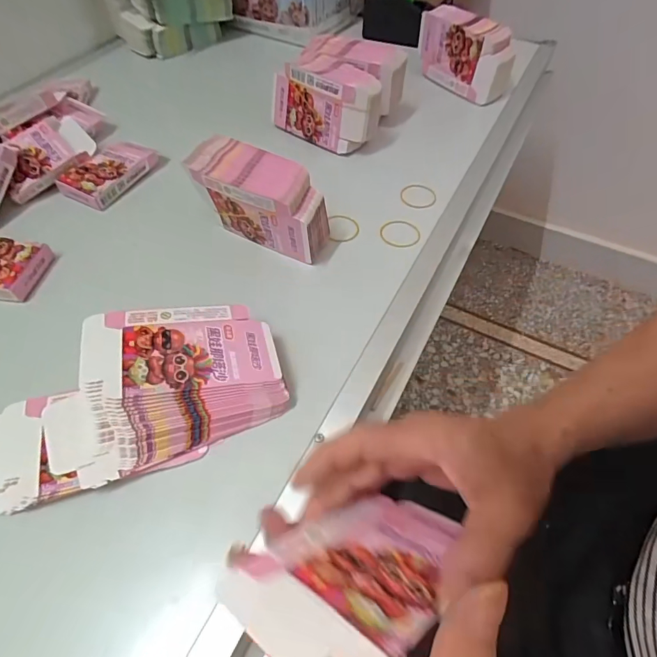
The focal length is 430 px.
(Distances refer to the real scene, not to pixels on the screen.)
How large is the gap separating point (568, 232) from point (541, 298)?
0.277m

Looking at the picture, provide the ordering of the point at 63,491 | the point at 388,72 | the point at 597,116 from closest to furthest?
the point at 63,491
the point at 388,72
the point at 597,116

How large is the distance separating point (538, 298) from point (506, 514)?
1341 millimetres

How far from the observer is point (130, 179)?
53.5 cm

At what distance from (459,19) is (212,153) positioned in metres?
0.509

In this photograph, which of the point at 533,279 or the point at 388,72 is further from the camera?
the point at 533,279

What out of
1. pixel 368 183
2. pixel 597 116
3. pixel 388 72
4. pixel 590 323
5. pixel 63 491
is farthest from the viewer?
pixel 590 323

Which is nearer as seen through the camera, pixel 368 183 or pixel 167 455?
pixel 167 455

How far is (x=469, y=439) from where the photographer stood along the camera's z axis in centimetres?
24.5

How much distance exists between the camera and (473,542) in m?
0.214

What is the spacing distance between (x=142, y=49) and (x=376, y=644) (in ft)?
3.070

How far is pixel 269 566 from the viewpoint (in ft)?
0.704

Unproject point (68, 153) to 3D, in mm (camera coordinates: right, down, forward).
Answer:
(-322, -216, 533)

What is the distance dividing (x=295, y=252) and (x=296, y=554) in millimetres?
308

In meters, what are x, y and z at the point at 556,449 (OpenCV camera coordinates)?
(0.139, 0.074, 0.263)

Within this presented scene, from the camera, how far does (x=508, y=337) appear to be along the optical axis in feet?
4.269

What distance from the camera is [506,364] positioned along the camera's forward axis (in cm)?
122.4

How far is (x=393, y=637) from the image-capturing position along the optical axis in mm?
182

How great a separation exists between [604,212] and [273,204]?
1428 mm

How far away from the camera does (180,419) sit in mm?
324

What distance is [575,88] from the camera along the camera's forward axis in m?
1.096

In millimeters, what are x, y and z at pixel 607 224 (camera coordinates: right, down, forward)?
(940, -349, 1452)

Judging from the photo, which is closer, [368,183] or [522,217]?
[368,183]
